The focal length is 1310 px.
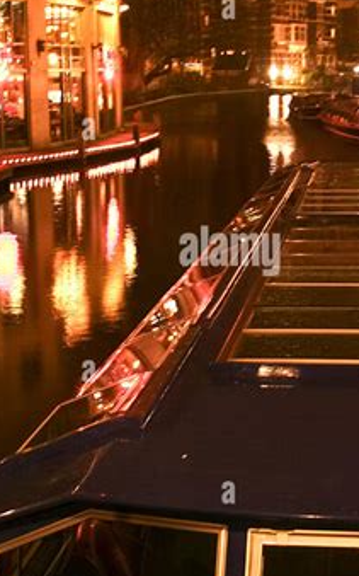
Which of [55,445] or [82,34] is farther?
[82,34]

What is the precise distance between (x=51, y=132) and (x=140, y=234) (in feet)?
69.4

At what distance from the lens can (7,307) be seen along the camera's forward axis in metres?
17.5

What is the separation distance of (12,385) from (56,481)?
29.3ft

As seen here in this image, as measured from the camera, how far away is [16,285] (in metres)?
19.1

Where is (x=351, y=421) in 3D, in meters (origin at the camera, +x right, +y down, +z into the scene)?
(0.63, 0.49, 4.83)

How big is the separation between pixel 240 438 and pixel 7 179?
2897 cm

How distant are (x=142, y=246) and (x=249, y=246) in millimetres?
13915

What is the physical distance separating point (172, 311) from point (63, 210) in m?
21.0

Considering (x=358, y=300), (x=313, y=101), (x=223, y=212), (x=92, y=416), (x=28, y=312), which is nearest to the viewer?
(x=92, y=416)

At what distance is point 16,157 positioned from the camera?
3835 centimetres

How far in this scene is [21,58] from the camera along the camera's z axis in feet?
136

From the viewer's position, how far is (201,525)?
164 inches

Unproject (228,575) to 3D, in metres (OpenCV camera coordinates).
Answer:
(0.15, 0.89, 4.07)

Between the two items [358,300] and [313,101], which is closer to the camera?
[358,300]

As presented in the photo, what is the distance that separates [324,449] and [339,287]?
2.73 m

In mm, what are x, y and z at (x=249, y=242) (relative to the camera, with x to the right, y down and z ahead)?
(456, -295, 8576)

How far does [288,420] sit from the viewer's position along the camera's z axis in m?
4.88

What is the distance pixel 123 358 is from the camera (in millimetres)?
6424

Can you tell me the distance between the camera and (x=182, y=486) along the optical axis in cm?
428

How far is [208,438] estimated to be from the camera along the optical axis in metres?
4.72

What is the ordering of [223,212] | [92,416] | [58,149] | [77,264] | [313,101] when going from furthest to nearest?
[313,101]
[58,149]
[223,212]
[77,264]
[92,416]
